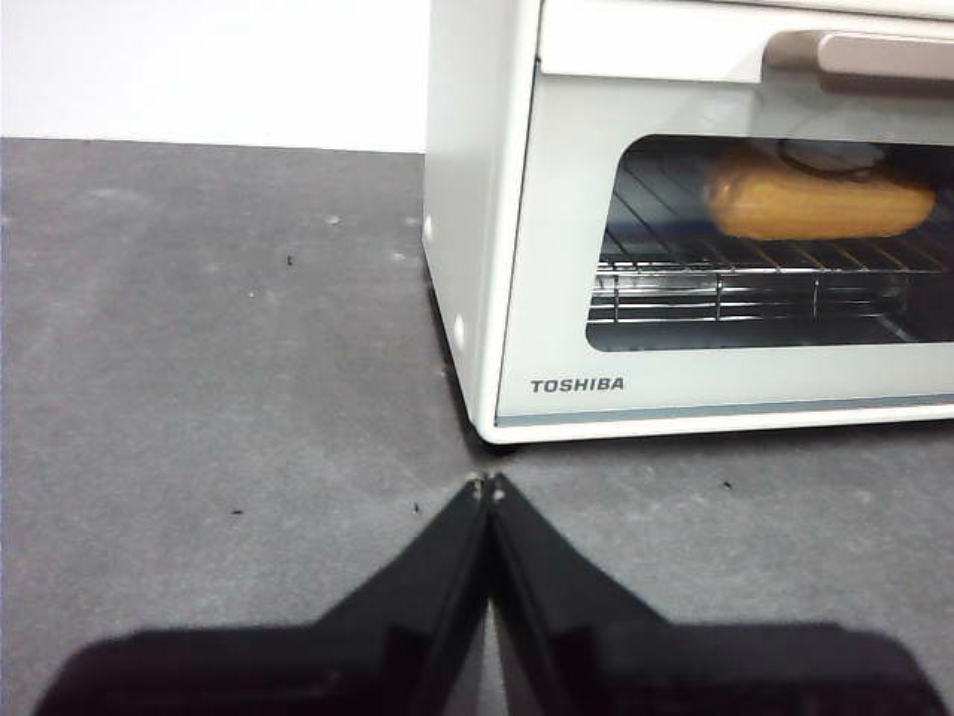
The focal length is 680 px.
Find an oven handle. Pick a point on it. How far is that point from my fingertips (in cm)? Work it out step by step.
Where the fingertips would meet: at (493, 521), depth ≈ 12.3 cm
Oven handle: at (869, 60), depth ≈ 19.6 cm
Forward = object depth − fingertip depth = 19.6 − 12.3 = 7.3 cm
Right of the fingertips ≈ 10.9 cm
Down from the fingertips ≈ -11.6 cm
Distance = √(forward² + right² + down²) = √(7.3² + 10.9² + (-11.6)²) = 17.5 cm
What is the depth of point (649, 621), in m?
0.079
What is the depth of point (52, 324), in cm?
38.4
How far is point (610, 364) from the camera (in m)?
0.281
